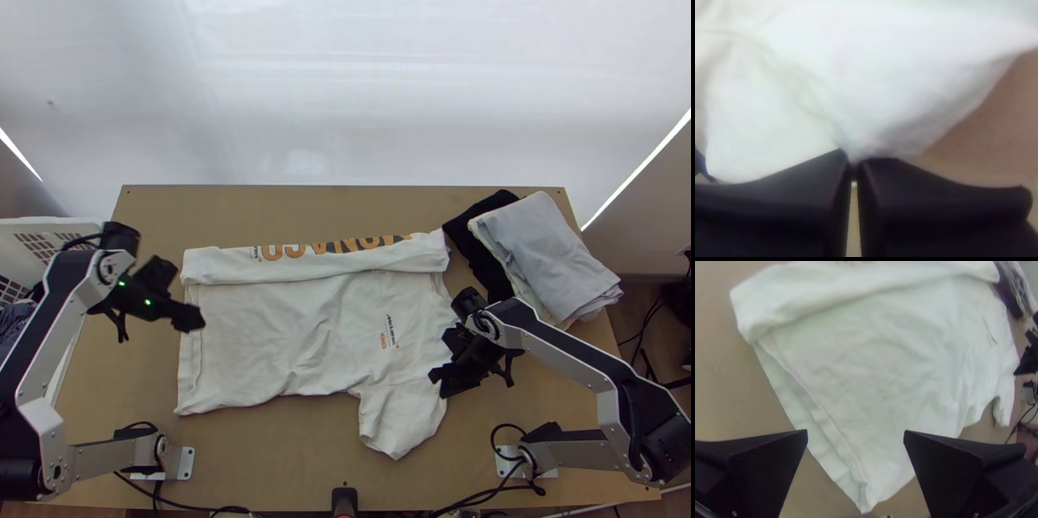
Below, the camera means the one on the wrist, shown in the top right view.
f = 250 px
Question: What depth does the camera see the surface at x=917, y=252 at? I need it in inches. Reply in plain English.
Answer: Relative to the camera, the surface at x=917, y=252 sits at a depth of 1.5 inches.

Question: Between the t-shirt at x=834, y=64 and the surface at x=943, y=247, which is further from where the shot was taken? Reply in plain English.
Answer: As for the surface at x=943, y=247 and the t-shirt at x=834, y=64, the farther away is the t-shirt at x=834, y=64.

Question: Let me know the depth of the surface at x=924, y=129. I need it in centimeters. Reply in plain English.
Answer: The surface at x=924, y=129 is at a depth of 10.4 centimeters.

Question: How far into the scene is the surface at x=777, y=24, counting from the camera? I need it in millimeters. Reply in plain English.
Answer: In camera coordinates, the surface at x=777, y=24 has a depth of 106 millimeters.

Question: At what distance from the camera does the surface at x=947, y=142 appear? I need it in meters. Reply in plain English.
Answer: Relative to the camera, the surface at x=947, y=142 sits at a depth of 0.109 meters.

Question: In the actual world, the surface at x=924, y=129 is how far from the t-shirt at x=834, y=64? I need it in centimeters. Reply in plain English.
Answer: Measured in 3D, the distance from the surface at x=924, y=129 to the t-shirt at x=834, y=64 is 4.6 centimeters.

